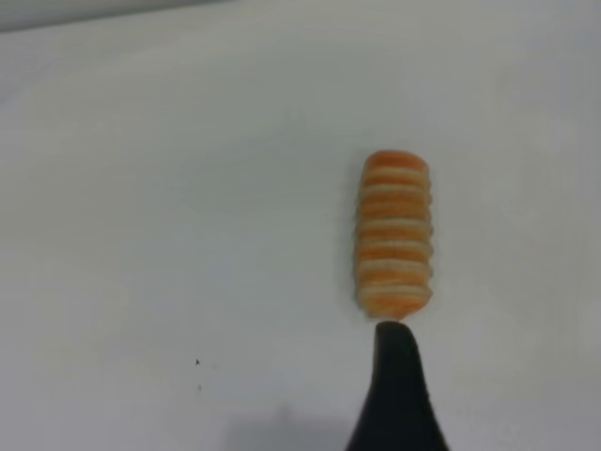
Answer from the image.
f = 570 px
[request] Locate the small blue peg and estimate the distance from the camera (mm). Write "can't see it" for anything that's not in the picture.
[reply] can't see it
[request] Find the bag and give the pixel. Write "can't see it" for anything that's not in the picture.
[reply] can't see it
[request] If I'm looking through this camera, how far away is the spot at (237, 326), in mm?
[reply] 490
[request] How much farther from the viewer is the spot at (327, 72) than the long bread seen at (394, 235), in mm? Write "can't see it" for anything that's not in the picture.
[reply] 106
